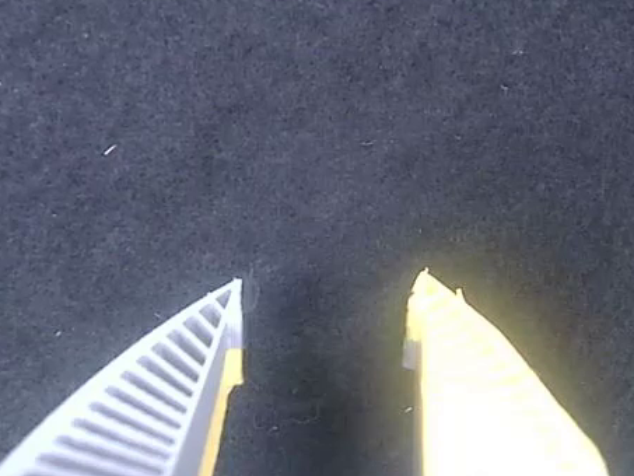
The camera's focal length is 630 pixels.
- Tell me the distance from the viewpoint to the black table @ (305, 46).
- Close to 149 millimeters.
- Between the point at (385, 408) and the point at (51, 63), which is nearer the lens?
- The point at (51, 63) is in front.
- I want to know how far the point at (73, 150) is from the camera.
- Close to 142 millimeters.
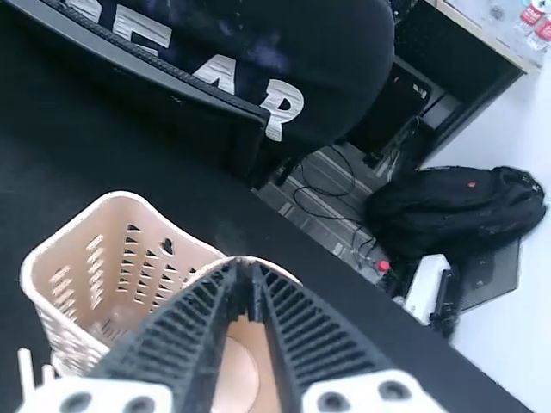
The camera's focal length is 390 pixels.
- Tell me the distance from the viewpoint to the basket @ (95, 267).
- Close to 245 millimeters.
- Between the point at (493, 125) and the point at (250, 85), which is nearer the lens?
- The point at (250, 85) is in front.
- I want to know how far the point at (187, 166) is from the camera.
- Close to 430 millimeters.
